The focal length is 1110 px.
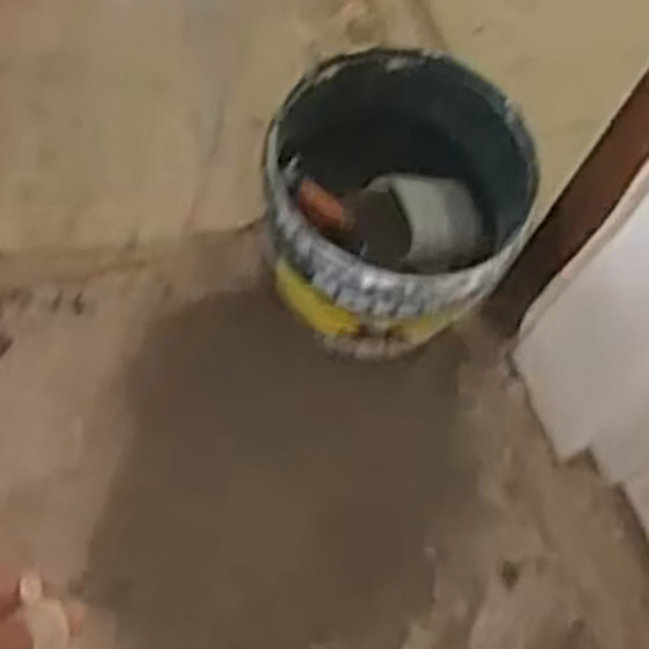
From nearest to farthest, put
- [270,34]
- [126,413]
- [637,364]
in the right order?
[637,364] < [126,413] < [270,34]

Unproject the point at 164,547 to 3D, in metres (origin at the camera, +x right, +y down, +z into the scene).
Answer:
(-0.198, 0.272, 1.398)

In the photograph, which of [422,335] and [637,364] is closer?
[637,364]

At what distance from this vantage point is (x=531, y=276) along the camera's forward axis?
4.889ft

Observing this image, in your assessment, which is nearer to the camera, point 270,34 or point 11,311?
point 11,311

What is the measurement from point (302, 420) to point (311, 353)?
0.088 m

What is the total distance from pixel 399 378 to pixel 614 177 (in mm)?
405

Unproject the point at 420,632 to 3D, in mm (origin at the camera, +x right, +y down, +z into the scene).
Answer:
(110, 365, 1427)

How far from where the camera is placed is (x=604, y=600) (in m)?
1.500

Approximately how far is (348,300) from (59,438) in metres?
0.429

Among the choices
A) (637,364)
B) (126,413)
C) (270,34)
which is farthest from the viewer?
(270,34)

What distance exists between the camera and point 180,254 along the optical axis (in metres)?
1.567

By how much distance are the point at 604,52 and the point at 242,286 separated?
0.725 metres

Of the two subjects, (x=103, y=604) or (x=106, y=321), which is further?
(x=106, y=321)

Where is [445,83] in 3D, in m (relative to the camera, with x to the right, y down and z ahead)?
(0.149, -0.296, 1.372)

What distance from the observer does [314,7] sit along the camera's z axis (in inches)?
69.84

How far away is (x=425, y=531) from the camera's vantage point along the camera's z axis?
4.802ft

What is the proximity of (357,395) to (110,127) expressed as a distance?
21.56 inches

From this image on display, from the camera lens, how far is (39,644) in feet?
1.866

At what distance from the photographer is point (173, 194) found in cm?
158.9

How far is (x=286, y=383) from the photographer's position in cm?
146.4

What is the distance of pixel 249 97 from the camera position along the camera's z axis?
1.675 metres

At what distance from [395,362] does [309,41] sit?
0.567 meters
